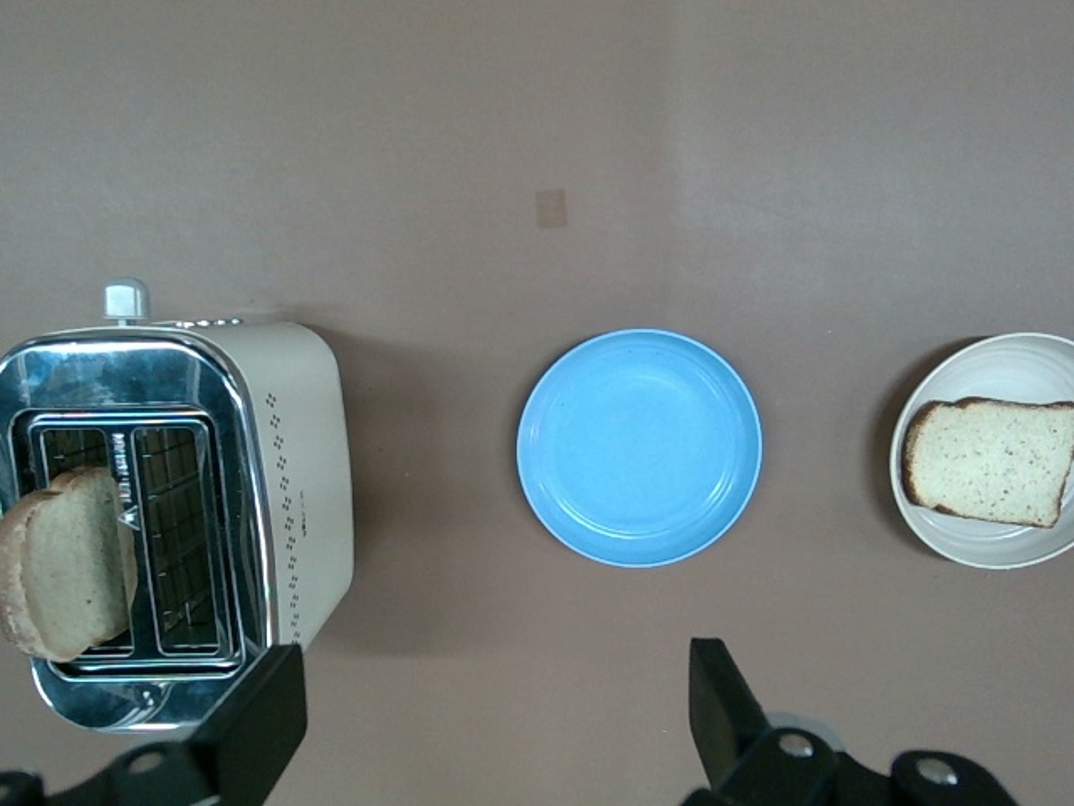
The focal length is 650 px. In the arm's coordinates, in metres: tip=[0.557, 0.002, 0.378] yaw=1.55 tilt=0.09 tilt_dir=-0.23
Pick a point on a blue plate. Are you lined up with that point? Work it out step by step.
Blue plate: at (640, 449)
Spot straight below the gripper: (538, 406)
Error right in the picture ≈ 0.084 m
Error up in the picture ≈ -0.038 m
Picture right, in the arm's axes = (cos(yaw), sin(yaw)) = (cos(1.55), sin(1.55)) = (0.021, 1.000)
Picture up, in the arm's axes = (-sin(yaw), cos(yaw)) = (-1.000, 0.021)
Move = error right × picture right + error up × picture up = 0.084 × (0.021, 1.000) + (-0.038) × (-1.000, 0.021) = (0.040, 0.083) m
Goal = tip + move = (0.557, 0.002) + (0.040, 0.083) = (0.597, 0.085) m
Distance to move = √(0.040² + 0.083²) = 0.092 m
Lined up (within 0.02 m)? 0.092 ≥ 0.02, so no
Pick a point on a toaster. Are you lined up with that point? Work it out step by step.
Toaster: at (254, 487)
Spot straight below the gripper: (538, 406)
Error right in the picture ≈ -0.160 m
Error up in the picture ≈ -0.016 m
Picture right, in the arm's axes = (cos(yaw), sin(yaw)) = (cos(1.55), sin(1.55)) = (0.021, 1.000)
Picture up, in the arm's axes = (-sin(yaw), cos(yaw)) = (-1.000, 0.021)
Move = error right × picture right + error up × picture up = -0.160 × (0.021, 1.000) + (-0.016) × (-1.000, 0.021) = (0.013, -0.160) m
Goal = tip + move = (0.557, 0.002) + (0.013, -0.160) = (0.570, -0.158) m
Distance to move = √(0.013² + (-0.160)²) = 0.161 m
Lined up (within 0.02 m)? 0.161 ≥ 0.02, so no
